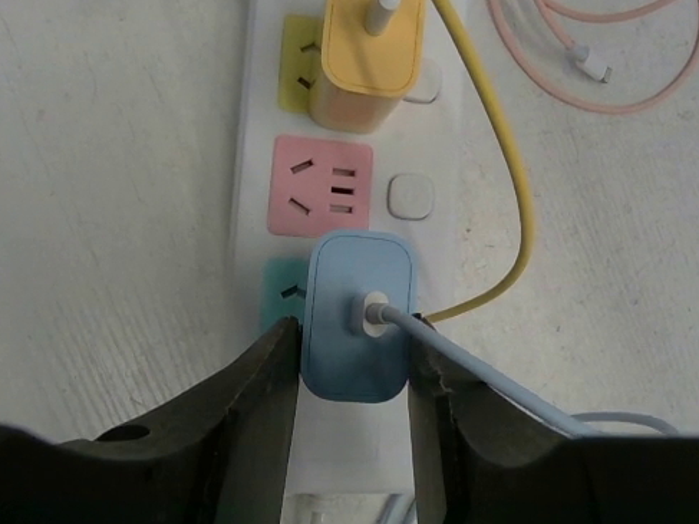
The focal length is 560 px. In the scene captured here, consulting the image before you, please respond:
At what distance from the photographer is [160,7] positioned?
0.704ft

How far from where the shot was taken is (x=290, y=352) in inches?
5.34

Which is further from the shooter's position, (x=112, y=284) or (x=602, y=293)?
(x=602, y=293)

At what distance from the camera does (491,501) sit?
0.047m

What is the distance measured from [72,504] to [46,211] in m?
0.184

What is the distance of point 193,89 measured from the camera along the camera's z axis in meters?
0.215

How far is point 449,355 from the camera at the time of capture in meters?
0.113

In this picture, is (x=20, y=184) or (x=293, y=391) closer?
(x=293, y=391)

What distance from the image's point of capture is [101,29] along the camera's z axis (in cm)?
21.1

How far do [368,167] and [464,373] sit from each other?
0.340ft

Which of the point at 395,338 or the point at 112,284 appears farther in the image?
the point at 112,284

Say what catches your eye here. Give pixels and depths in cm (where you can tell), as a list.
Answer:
- yellow plug (372, 40): 14.6 cm
- yellow cable (521, 191)
- pink cable (622, 16)
- teal end socket (280, 292): 19.1 cm
- light blue plug (353, 315): 13.7 cm
- white power strip (452, 134): 21.3 cm

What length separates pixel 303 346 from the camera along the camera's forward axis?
0.136 m

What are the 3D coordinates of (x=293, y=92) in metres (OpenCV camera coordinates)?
(-0.019, -0.057, 0.192)

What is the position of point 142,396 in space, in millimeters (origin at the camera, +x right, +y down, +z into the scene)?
(-75, 49, 207)

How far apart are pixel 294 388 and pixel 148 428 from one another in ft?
0.213

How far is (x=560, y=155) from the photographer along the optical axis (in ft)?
0.776

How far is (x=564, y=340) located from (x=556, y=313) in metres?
0.012
